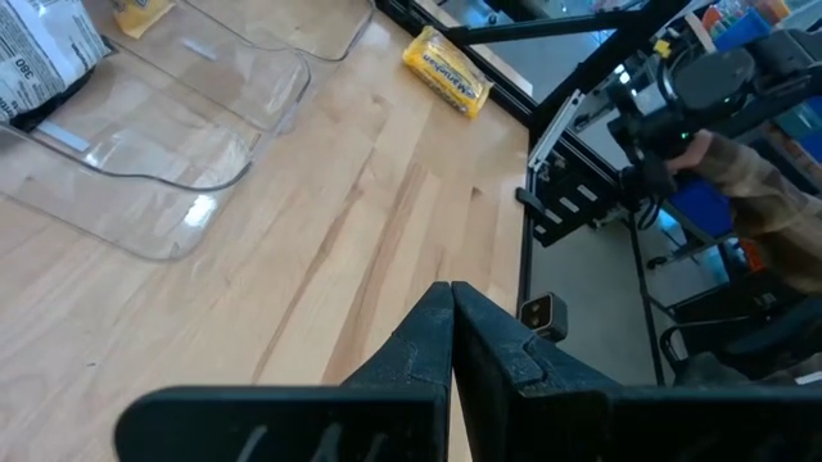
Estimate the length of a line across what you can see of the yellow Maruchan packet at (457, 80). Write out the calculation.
True size ≈ 14.0 cm
Endpoints: (413, 40), (483, 103)
Size in the image = sqrt((483 - 413)^2 + (103 - 40)^2) = 94 px
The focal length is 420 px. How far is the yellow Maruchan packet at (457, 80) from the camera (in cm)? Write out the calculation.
Depth = focal length * true size / size in the image = 420 * 14.0 / 94 = 62.6 cm
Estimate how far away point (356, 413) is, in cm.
3.4
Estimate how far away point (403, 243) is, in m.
0.432
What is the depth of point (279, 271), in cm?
33.7
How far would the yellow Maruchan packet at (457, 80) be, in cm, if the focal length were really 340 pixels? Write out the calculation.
Depth = focal length * true size / size in the image = 340 * 14.0 / 94 = 50.6 cm
